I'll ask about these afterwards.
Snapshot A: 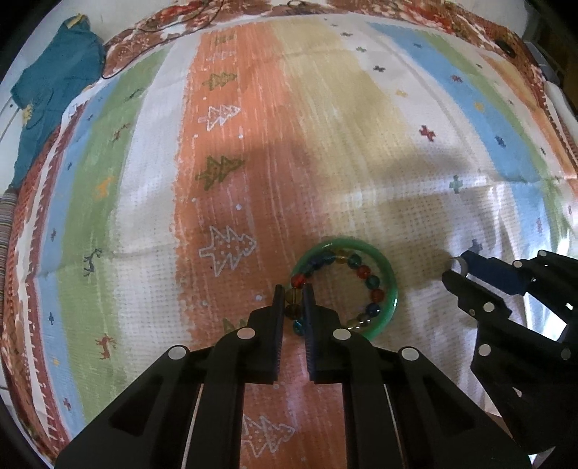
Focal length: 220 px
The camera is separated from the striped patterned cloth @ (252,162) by 16 cm.
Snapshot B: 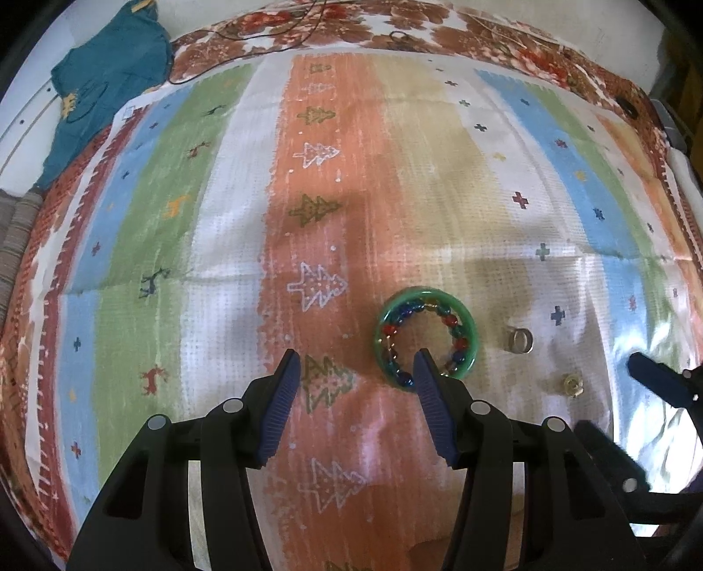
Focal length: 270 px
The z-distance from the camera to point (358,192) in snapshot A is 15 cm.
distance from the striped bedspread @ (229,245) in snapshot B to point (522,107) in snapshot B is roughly 45 cm
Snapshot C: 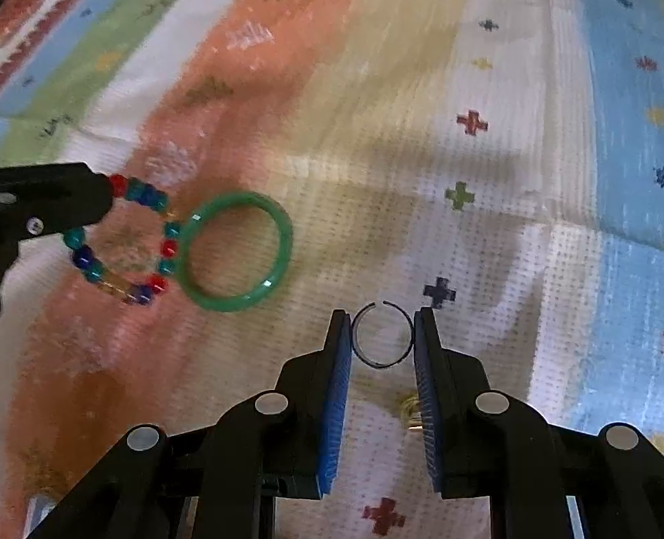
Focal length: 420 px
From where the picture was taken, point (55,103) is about 31 cm away.
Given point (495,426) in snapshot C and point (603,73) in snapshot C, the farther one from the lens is point (603,73) in snapshot C.
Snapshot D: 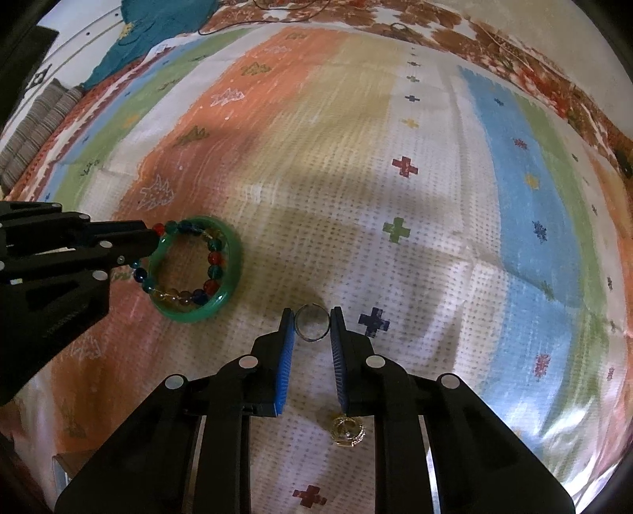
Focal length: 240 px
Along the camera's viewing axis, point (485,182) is 16 cm out.
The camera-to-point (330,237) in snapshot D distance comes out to 14 cm.
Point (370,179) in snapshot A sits 15 cm from the camera.
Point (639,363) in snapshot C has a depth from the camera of 17 cm.
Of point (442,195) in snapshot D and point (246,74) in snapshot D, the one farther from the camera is point (246,74) in snapshot D.
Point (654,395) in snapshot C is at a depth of 17 cm.
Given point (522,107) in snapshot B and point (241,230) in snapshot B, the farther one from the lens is point (522,107) in snapshot B.
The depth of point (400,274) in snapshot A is 14 cm.
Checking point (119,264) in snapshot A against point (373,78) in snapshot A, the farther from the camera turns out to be point (373,78) in snapshot A.
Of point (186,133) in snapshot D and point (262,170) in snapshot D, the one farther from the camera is point (186,133) in snapshot D.
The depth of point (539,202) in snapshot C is 21 cm.
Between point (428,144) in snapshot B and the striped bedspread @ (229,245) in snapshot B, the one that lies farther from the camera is point (428,144) in snapshot B.
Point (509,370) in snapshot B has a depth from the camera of 17 cm.
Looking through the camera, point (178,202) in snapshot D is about 16 cm away.
